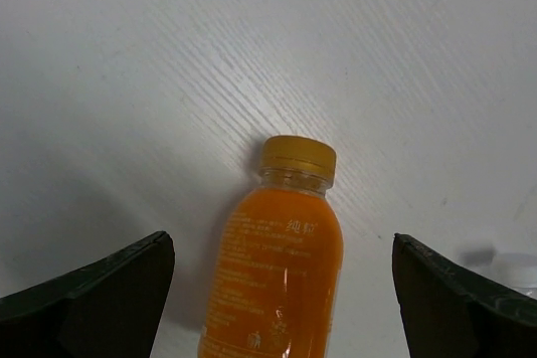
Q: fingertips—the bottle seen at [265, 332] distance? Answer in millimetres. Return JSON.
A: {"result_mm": 46}
